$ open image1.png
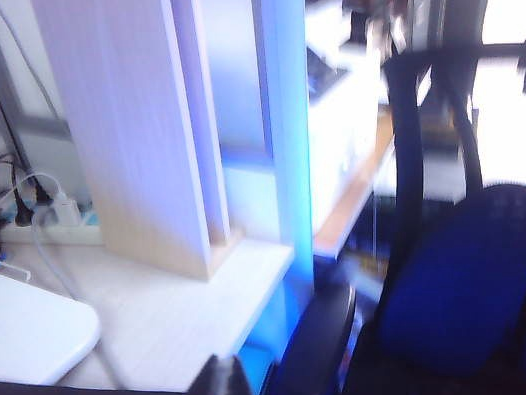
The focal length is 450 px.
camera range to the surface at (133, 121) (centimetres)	60.9
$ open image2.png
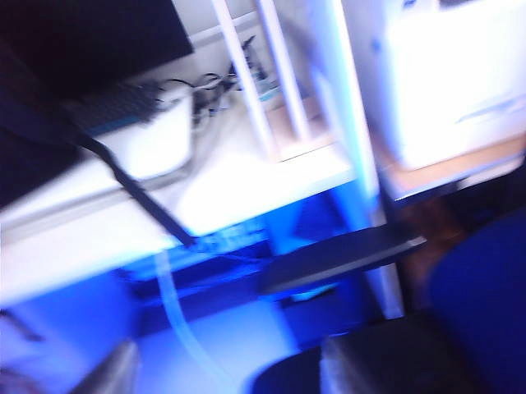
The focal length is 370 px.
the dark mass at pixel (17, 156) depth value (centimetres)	69.9
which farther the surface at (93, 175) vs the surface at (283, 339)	surface at (283, 339)
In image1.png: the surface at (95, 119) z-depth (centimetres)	64.1
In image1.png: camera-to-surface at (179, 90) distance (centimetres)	55.0
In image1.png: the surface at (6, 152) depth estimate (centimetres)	89.2
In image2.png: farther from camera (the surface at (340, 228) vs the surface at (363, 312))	surface at (340, 228)
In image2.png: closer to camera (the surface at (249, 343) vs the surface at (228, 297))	surface at (249, 343)
